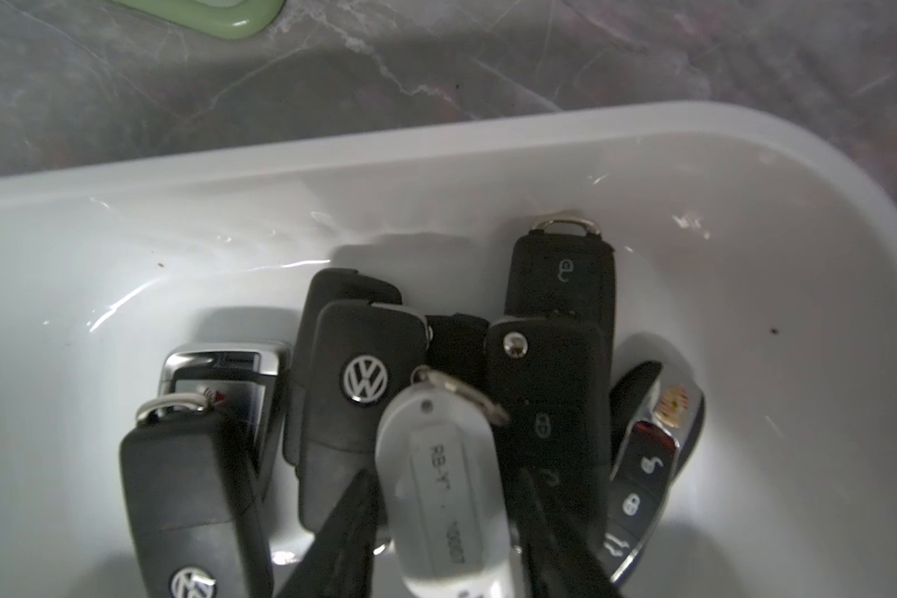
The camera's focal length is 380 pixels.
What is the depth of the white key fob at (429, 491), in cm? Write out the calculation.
Physical size ≈ 2.7 cm
Opposite edges: (382, 494), (502, 488)
Size in the image = √((502 - 382)² + (494 - 488)²) = 120 px
Depth = focal length × physical size / size in the image = 380 × 2.7 / 120 = 8.6 cm
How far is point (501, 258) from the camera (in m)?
0.136
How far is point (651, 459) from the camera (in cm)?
11.4
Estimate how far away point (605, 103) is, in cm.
13.8
